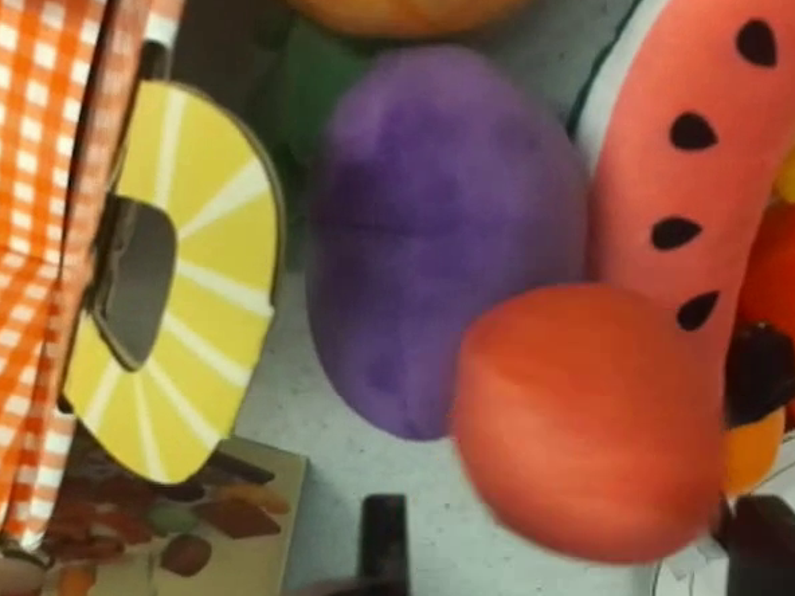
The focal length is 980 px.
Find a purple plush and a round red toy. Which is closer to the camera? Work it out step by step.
Purple plush: pixel (442, 232), depth ≈ 19.0 cm
Round red toy: pixel (590, 420), depth ≈ 15.1 cm
Depths: 15.1 < 19.0
Closer: round red toy
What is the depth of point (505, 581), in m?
0.37
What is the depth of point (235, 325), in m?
0.17
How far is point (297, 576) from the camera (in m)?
0.38
